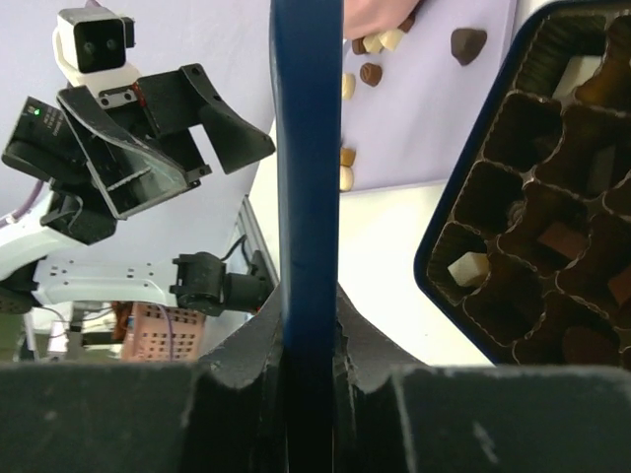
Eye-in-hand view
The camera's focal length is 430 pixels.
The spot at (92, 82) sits 339 mm from the camera.
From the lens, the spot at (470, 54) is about 355 mm away.
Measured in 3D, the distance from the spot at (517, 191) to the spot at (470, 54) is 146 mm.
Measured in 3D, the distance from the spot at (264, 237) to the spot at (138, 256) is 357 mm.
